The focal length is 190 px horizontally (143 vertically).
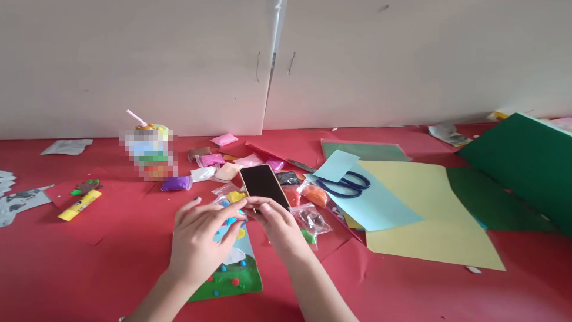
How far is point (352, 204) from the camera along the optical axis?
434 mm

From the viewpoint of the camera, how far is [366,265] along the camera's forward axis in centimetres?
34.9

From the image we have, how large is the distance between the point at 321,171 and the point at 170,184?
36.8 cm

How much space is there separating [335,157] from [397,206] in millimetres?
201

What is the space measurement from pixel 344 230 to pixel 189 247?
1.026 ft

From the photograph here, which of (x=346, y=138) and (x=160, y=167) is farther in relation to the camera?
(x=346, y=138)

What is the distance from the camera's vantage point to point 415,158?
0.627 metres

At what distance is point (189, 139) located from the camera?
548 millimetres

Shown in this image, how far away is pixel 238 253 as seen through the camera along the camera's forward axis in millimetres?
311

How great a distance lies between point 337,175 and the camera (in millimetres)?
502

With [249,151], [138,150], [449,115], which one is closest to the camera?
[138,150]

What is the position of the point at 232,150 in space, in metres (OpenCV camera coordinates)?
(-0.153, -0.044, 0.538)

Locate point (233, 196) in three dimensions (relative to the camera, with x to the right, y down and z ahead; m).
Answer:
(-0.112, 0.100, 0.394)

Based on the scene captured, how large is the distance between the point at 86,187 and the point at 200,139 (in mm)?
352

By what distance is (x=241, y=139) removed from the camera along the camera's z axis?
58.2 cm

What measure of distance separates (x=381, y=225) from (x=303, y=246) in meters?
0.214

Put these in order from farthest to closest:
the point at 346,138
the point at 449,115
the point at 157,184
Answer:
the point at 449,115
the point at 346,138
the point at 157,184

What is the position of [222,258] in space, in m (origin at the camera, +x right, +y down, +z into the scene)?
(-0.071, 0.150, 0.197)

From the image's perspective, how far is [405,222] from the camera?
422mm

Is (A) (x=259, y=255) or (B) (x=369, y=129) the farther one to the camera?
(B) (x=369, y=129)

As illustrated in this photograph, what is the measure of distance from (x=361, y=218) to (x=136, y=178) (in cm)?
52.5

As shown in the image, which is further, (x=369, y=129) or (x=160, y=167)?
(x=369, y=129)

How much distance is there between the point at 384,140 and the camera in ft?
2.245
